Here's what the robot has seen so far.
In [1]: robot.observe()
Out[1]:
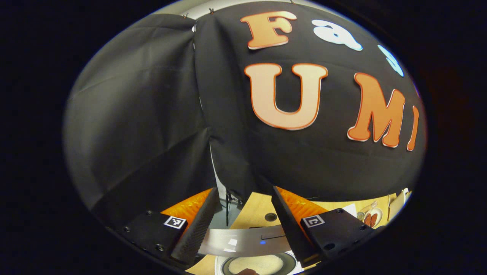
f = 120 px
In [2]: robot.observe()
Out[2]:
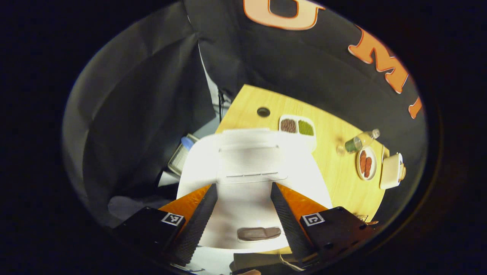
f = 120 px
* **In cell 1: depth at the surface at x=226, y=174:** 865 mm.
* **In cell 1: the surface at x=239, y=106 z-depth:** 621 mm.
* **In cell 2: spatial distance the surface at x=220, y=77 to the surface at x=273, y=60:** 468 mm.
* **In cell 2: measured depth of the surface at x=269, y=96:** 532 mm.
